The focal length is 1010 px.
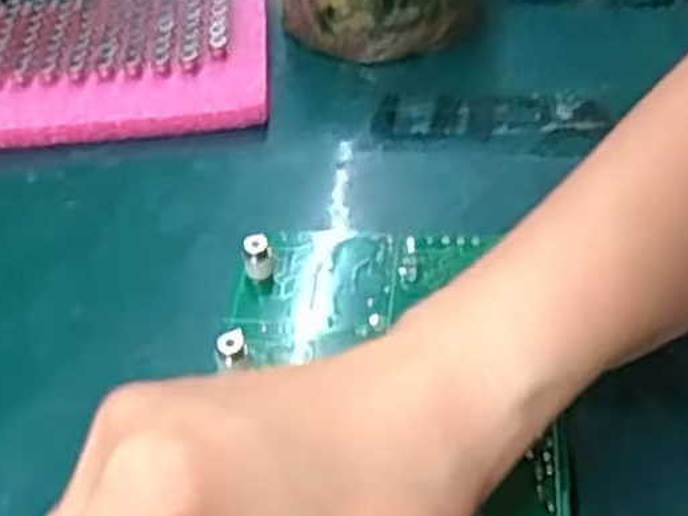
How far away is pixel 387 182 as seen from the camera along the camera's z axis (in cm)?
40.3

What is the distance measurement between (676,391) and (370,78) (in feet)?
0.715

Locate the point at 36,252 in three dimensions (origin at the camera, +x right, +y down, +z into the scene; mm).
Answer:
(-116, -2, 385)

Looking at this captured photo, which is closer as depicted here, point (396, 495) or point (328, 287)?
point (396, 495)

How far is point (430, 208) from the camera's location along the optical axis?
39.0 cm

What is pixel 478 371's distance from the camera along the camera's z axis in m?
0.227

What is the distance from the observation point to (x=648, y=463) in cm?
28.9

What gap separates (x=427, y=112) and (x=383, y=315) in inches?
5.12

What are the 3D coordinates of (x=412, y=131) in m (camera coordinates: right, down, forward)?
(0.029, -0.052, 0.426)

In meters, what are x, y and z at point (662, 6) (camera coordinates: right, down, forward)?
(0.150, -0.118, 0.484)

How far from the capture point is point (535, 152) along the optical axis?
41.1cm

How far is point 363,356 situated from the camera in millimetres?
238

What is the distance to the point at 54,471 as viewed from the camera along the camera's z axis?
30.4cm

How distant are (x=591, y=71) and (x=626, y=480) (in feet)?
0.718

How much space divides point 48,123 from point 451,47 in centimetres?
18.1

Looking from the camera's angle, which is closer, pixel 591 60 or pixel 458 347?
pixel 458 347

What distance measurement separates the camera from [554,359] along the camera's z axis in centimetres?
23.0

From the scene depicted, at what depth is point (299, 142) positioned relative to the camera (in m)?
0.425

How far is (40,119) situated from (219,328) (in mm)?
138

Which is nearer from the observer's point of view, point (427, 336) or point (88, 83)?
point (427, 336)

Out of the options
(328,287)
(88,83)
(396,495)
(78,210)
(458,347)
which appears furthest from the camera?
(88,83)

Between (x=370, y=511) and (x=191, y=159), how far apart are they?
0.818 ft

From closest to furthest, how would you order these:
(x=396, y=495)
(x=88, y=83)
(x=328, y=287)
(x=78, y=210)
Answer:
(x=396, y=495) → (x=328, y=287) → (x=78, y=210) → (x=88, y=83)
